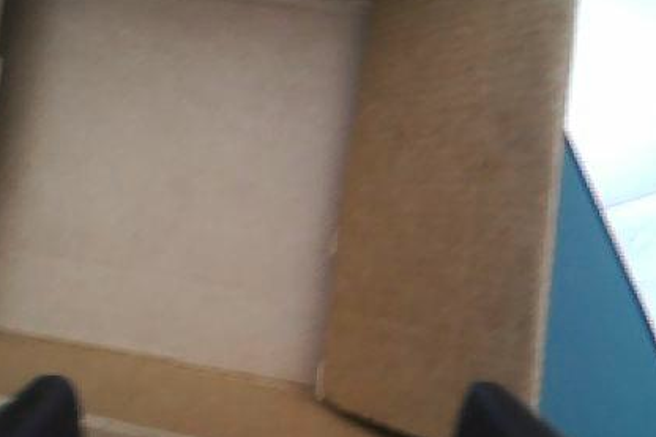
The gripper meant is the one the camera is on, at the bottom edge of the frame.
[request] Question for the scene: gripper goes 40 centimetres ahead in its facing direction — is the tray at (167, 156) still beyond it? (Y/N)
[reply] N
